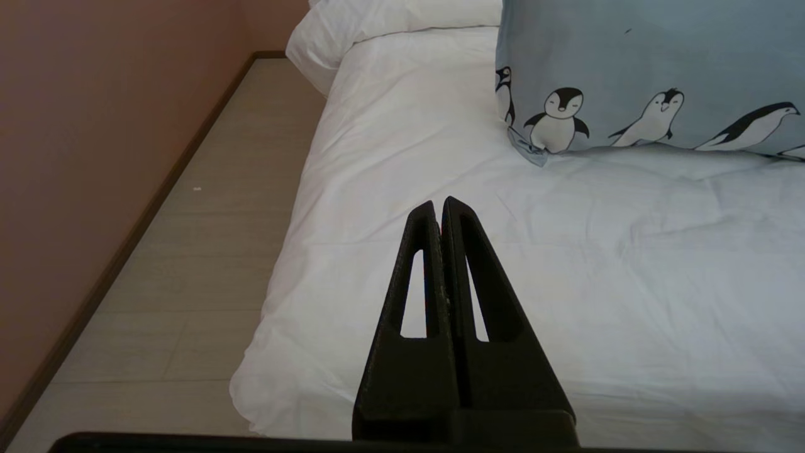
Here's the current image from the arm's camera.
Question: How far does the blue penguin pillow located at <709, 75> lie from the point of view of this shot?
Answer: about 45.9 cm

